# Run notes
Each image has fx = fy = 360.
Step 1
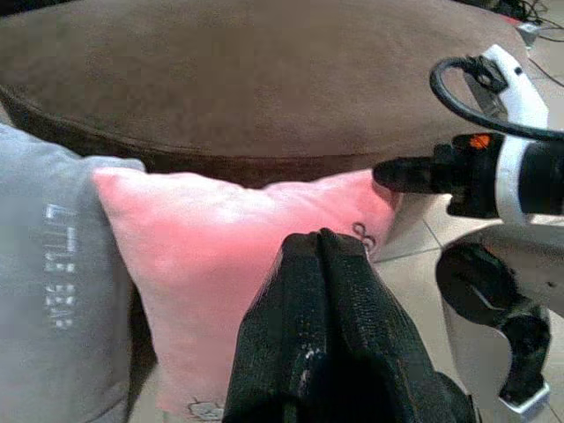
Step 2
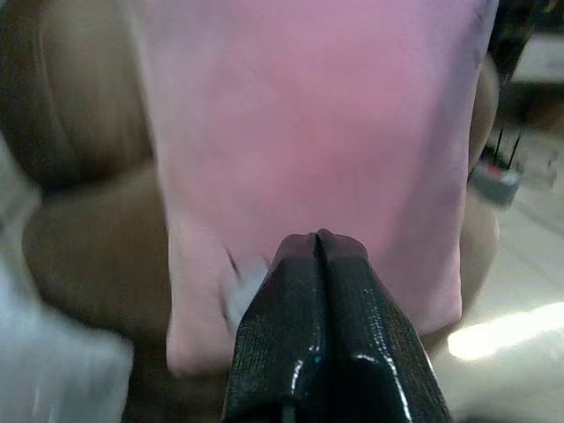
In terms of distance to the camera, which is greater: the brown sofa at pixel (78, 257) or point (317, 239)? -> brown sofa at pixel (78, 257)
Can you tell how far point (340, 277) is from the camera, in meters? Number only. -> 0.068
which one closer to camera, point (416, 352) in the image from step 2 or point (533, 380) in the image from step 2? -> point (416, 352) in the image from step 2
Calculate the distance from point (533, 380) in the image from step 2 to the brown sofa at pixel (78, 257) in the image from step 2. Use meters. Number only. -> 0.914
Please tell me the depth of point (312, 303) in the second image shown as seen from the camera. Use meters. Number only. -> 0.064
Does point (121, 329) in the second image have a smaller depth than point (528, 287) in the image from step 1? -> Nope.
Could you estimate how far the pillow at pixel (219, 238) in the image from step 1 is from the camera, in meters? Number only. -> 0.279
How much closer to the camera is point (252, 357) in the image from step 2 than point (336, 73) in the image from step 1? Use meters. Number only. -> 0.303
